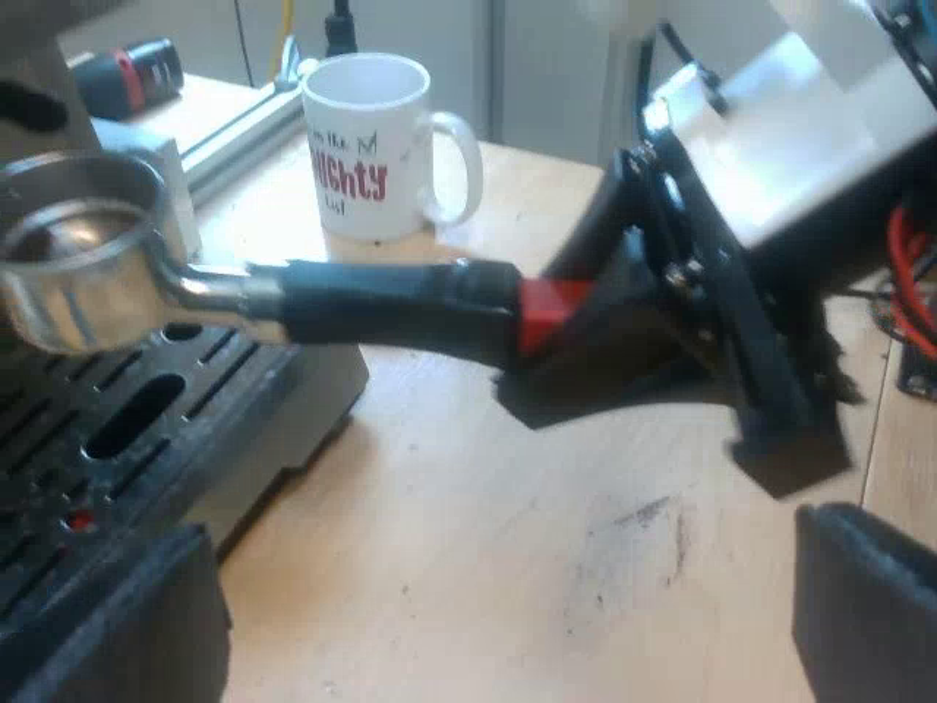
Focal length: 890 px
Query: Work out how far the white mug near column 372, row 125 is from the slotted drip tray near column 112, row 438. Measure in cm.
Result: 25.0 cm
Query: Determine whether the white mug is narrower than 5 cm.
Result: No
